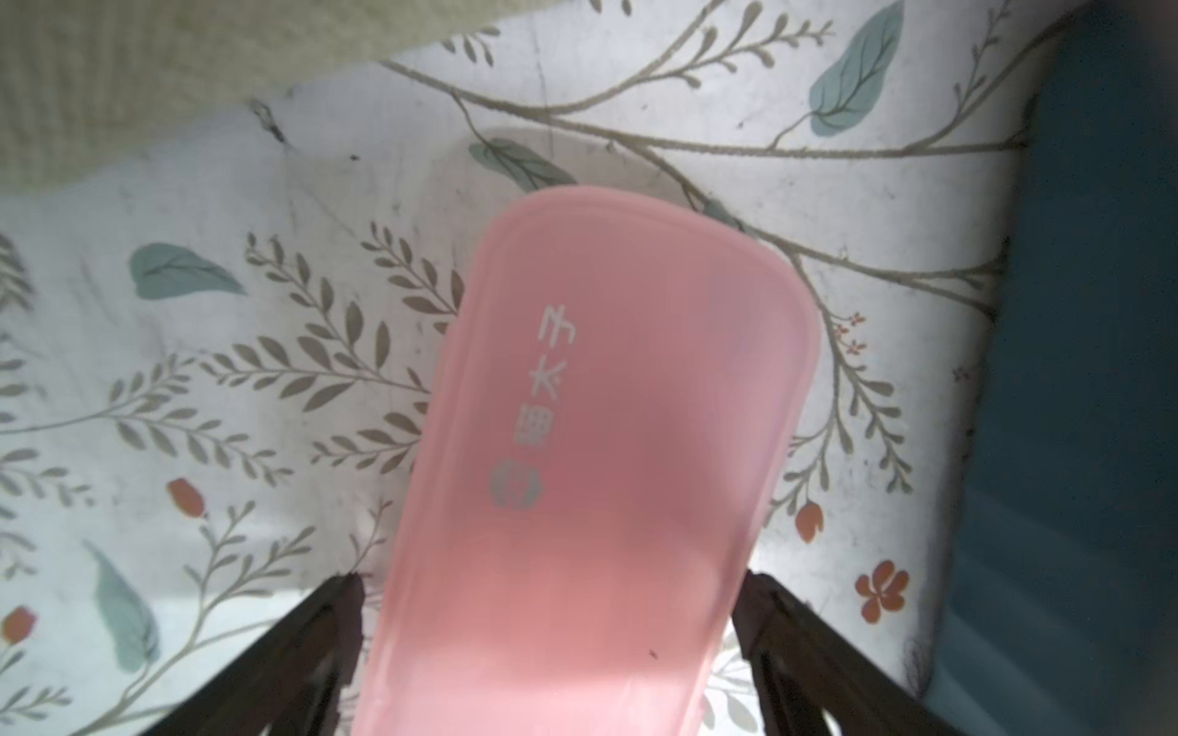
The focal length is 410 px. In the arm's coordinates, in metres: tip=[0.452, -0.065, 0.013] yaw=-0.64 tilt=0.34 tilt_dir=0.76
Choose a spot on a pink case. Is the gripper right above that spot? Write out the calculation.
Pink case: at (593, 459)
Where the gripper would land: (560, 597)
Error right in the image ≈ 0.006 m
Error up in the image ≈ 0.033 m
Image right, in the arm's axes = (cos(yaw), sin(yaw)) = (cos(-0.64), sin(-0.64)) = (0.802, -0.597)
Image up, in the arm's axes = (-sin(yaw), cos(yaw)) = (0.597, 0.802)
Move = error right × image right + error up × image up = 0.006 × (0.802, -0.597) + 0.033 × (0.597, 0.802) = (0.025, 0.023) m
Goal = tip + move = (0.452, -0.065) + (0.025, 0.023) = (0.477, -0.042) m
Length of the move = √(0.025² + 0.023²) = 0.034 m
Lined up (within 0.02 m)? 0.034 ≥ 0.02, so no
